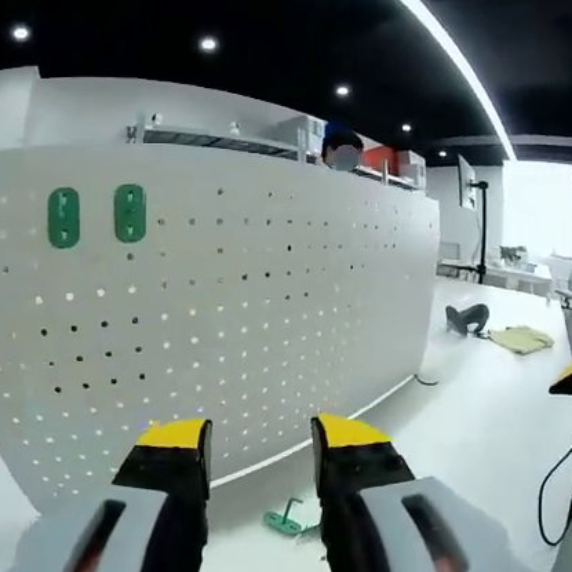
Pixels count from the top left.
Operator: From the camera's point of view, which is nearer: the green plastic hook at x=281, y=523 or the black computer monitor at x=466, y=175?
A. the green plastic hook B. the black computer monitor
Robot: A.
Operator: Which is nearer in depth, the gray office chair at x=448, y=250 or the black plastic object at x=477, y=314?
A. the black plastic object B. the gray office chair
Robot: A.
